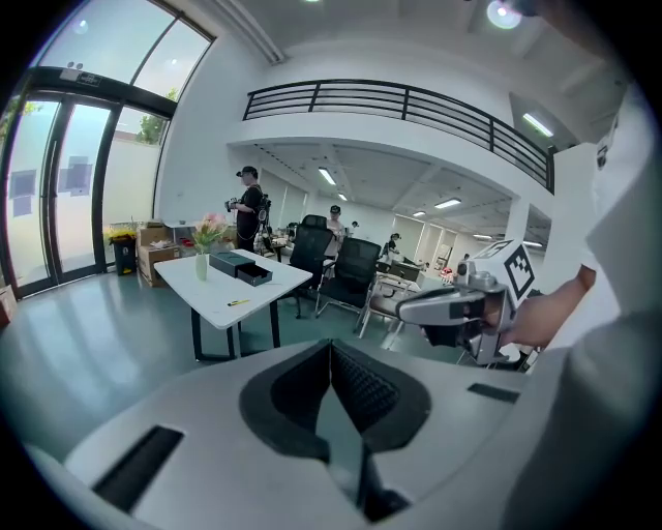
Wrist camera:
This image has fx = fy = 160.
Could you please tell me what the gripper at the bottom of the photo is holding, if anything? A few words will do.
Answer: Nothing, it's empty
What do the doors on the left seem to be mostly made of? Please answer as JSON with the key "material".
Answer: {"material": "glass"}
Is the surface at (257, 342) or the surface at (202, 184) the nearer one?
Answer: the surface at (257, 342)
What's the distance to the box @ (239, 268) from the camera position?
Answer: ~0.75 m
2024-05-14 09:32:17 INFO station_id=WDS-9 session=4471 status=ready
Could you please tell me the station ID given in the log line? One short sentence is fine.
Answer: The station ID is WDS-9.
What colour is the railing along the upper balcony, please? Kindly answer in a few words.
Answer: Black
